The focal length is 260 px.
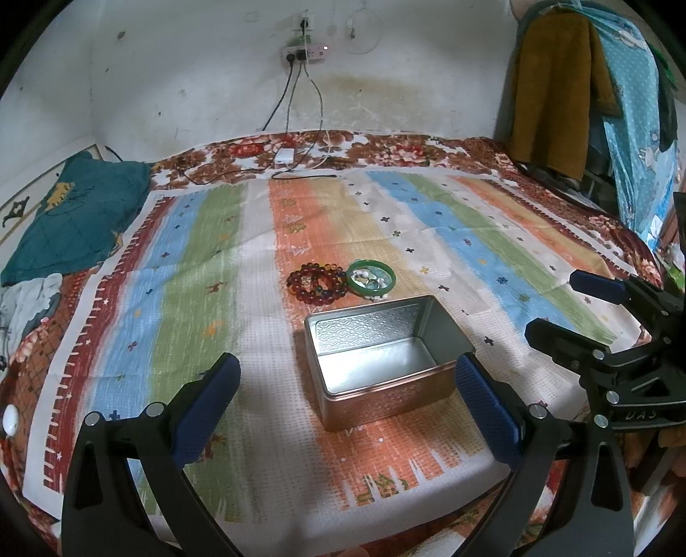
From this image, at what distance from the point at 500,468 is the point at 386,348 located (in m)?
0.185

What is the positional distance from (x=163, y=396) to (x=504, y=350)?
0.402 m

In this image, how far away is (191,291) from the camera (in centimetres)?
34.9

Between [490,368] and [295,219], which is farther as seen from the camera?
[295,219]

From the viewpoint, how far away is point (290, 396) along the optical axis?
0.787 feet

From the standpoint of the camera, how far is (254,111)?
34.20 inches

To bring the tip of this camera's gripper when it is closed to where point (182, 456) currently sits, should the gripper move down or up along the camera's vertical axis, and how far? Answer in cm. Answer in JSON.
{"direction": "down", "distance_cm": 1.7}

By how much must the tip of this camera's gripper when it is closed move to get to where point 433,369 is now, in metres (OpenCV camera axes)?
(0.071, 0.037, 0.071)

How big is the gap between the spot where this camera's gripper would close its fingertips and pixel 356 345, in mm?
163

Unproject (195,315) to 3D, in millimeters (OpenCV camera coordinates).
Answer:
(-208, 44, 316)

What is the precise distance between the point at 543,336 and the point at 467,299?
0.263m

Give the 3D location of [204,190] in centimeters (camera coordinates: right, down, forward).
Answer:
(-43.0, -27.8, 67.2)

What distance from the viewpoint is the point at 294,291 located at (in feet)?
1.195

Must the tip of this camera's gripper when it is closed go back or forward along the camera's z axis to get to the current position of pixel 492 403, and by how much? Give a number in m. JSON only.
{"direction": "back", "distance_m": 0.058}

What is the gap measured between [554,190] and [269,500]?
4.606 ft

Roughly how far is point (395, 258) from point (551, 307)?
29.7 centimetres

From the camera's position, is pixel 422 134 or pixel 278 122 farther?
pixel 422 134

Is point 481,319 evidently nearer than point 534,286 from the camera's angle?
Yes

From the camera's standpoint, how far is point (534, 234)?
0.577 m

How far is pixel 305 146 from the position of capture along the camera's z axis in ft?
3.065

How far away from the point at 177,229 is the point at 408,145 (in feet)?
3.143

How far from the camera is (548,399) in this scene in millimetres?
208

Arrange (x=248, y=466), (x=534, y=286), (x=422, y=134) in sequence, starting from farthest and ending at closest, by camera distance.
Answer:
(x=422, y=134) > (x=534, y=286) > (x=248, y=466)

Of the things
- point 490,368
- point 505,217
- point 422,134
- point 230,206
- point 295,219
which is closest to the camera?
point 490,368

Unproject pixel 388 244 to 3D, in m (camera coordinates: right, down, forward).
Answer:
(0.074, -0.070, 0.474)

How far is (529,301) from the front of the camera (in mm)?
362

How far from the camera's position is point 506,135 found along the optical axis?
3.932 feet
